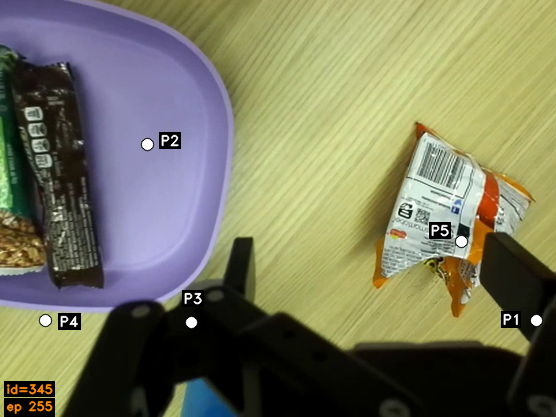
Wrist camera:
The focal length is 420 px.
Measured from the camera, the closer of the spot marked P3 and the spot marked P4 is the spot marked P3.
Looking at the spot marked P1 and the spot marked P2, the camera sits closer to the spot marked P1.
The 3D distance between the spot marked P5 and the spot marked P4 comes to thirty-one centimetres.
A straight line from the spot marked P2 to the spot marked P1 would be twenty-four centimetres long.
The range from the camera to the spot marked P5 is twenty-nine centimetres.
